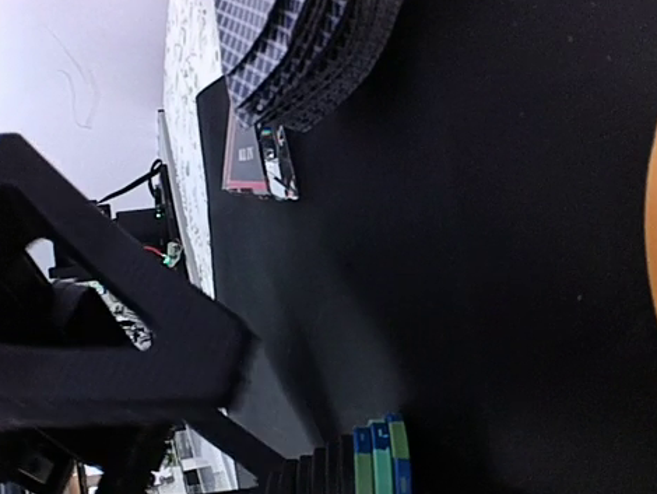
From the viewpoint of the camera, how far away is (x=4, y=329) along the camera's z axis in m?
0.116

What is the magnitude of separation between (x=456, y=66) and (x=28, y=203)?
8.5cm

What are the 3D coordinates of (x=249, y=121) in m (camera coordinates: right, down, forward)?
(-0.018, -0.029, 0.107)

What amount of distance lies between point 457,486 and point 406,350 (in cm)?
3.0

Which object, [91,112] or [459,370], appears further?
[91,112]

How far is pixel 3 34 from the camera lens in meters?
0.479

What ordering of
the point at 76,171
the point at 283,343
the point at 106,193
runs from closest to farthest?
1. the point at 283,343
2. the point at 76,171
3. the point at 106,193

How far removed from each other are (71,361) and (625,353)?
0.078 metres

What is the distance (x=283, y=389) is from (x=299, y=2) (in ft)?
0.461

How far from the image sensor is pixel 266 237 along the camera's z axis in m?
0.171

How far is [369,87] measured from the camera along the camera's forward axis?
98mm

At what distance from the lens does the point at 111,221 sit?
0.278 ft

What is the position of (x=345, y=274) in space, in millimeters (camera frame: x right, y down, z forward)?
(4, 7, 119)

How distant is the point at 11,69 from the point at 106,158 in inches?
8.28

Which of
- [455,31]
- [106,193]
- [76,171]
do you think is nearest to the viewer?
[455,31]

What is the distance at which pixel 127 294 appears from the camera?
7.6 centimetres

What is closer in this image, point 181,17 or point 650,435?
point 650,435

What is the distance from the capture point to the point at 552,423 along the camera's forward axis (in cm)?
5.9

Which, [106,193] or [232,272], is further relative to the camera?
[106,193]

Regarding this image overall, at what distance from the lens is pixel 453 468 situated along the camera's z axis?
0.082 metres

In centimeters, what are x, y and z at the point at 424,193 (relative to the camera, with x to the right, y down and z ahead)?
(1.7, -1.0, 8.4)

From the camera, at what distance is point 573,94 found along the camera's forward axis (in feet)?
0.171
